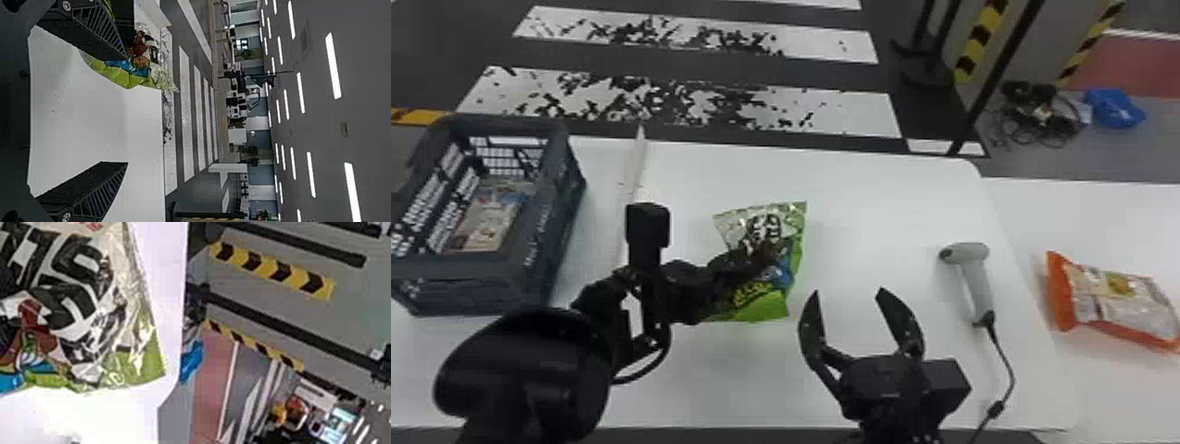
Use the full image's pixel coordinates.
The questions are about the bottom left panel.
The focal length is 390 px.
1. Where along the depth axis is the spot at (247,303), counting from the camera? Answer in a sentence.
Measured from the camera, the spot at (247,303) is 2.65 meters away.
2. What distance separates the spot at (388,311) from the camera? Tell me briefly.
The spot at (388,311) sits 2.27 meters from the camera.
3. Distance from camera: which is greater, the spot at (291,270) or the spot at (298,408)? Answer in a sentence.
Ranking the spot at (291,270) and the spot at (298,408) by depth, the farther comes out as the spot at (298,408).
4. Estimate the real-world distance between the spot at (224,265) and the spot at (298,408). Answer in a sentence.
The actual distance between the spot at (224,265) and the spot at (298,408) is close to 8.45 meters.
5. Depth estimate for the spot at (377,318), please. Answer in a sentence.
By my estimate, the spot at (377,318) is 2.26 meters from the camera.
